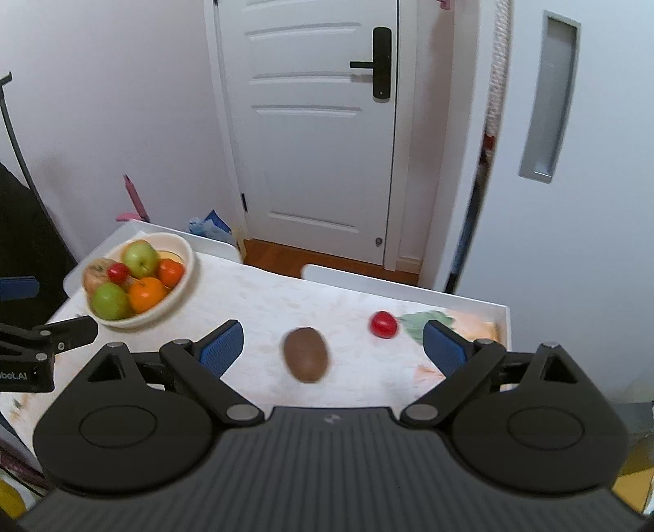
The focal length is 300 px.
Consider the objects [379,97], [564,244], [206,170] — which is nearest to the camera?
[564,244]

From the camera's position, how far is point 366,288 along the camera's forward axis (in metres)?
0.392

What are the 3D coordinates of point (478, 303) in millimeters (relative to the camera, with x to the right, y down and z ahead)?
(182, 63, 339)

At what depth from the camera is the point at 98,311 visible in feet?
1.043

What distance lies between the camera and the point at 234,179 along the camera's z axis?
4.927ft

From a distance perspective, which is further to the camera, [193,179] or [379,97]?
[193,179]

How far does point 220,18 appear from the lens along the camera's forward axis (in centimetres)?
97.1

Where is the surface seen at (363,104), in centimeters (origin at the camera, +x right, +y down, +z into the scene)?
(12.7, -56.6, 106.3)

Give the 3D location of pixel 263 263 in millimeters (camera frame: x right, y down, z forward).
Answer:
(-356, 60, 1599)

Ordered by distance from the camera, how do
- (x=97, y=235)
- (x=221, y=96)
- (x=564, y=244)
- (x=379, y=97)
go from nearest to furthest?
(x=564, y=244), (x=97, y=235), (x=379, y=97), (x=221, y=96)

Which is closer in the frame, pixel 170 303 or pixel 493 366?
pixel 493 366

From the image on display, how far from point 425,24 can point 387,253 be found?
1.045m

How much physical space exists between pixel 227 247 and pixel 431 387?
340 mm

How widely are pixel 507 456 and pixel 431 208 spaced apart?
4.254 ft

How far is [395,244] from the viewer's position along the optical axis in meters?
1.431

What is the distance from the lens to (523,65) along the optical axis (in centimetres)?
22.3

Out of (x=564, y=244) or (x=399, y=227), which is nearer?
(x=564, y=244)

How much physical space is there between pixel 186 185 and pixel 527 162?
1294mm

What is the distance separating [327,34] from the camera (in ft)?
3.034

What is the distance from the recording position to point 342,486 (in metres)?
0.038

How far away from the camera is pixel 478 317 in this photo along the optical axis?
1.143ft

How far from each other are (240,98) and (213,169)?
0.371 metres

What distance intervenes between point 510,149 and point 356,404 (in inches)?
12.84
